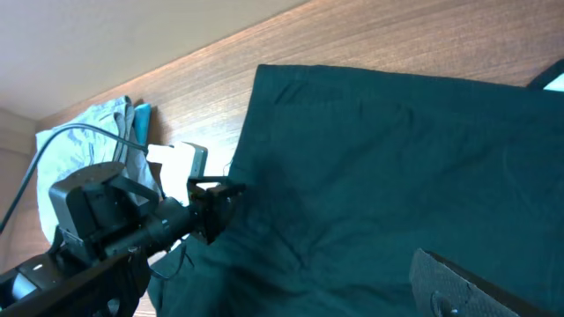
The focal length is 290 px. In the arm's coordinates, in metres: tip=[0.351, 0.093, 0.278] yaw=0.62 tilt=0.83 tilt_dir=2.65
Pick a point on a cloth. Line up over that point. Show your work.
Cloth: at (397, 150)
Where the gripper would land: (382, 249)
Offset right in the image ≈ 0.029 m
Offset up in the image ≈ 0.122 m
Image right, in the arm's axes = (cos(yaw), sin(yaw)) = (cos(0.62), sin(0.62)) = (0.814, 0.581)
Image up, in the arm's axes = (-sin(yaw), cos(yaw)) = (-0.581, 0.814)
Move = offset right × image right + offset up × image up = 0.029 × (0.814, 0.581) + 0.122 × (-0.581, 0.814) = (-0.047, 0.116) m
New position = tip + move = (0.351, 0.093) + (-0.047, 0.116) = (0.304, 0.209) m
Length of the move = √((-0.047)² + 0.116²) = 0.125 m
Lined up before moving (within 0.02 m)? 0.125 ≥ 0.02, so no
